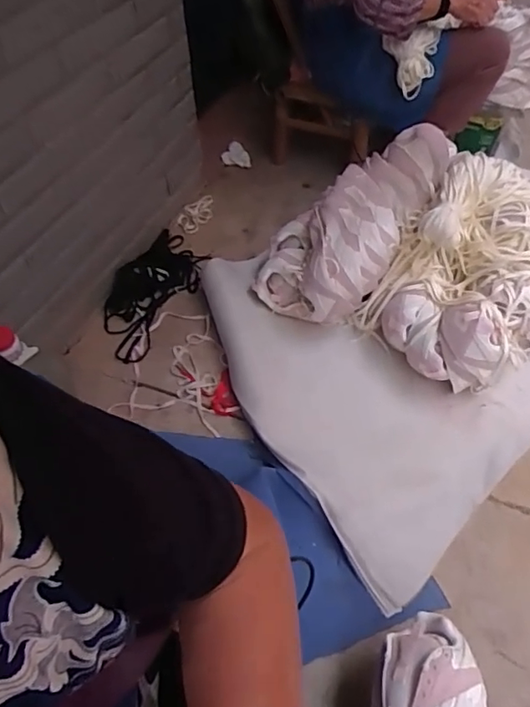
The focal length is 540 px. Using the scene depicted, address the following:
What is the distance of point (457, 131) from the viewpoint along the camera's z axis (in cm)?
139.1

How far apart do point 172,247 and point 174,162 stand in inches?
8.15

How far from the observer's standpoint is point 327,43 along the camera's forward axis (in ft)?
4.29

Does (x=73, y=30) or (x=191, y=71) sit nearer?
(x=73, y=30)

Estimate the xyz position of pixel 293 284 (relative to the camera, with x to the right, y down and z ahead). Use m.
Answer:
(0.062, -0.152, 1.182)

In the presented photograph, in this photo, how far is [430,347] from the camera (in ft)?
3.43

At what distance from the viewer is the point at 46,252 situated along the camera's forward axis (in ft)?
3.22

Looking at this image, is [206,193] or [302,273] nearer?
[302,273]

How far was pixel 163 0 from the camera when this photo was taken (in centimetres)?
109.2

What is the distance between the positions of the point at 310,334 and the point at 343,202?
0.29 m

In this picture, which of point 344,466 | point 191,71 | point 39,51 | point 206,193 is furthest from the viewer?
point 206,193

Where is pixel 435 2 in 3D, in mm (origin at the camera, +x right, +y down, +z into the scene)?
(366, -754, 1152)

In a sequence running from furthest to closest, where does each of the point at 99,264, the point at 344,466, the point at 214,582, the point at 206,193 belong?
the point at 206,193
the point at 99,264
the point at 344,466
the point at 214,582

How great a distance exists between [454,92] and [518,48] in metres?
0.20

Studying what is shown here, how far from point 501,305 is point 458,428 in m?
0.25

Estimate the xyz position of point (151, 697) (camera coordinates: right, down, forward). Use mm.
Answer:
(-83, 251, 391)

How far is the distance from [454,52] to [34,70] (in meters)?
0.92

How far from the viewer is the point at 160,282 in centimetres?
127.1

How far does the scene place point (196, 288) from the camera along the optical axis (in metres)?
1.29

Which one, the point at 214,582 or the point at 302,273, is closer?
the point at 214,582

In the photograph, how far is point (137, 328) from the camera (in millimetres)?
1193

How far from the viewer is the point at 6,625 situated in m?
0.22

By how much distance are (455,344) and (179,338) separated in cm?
57.7
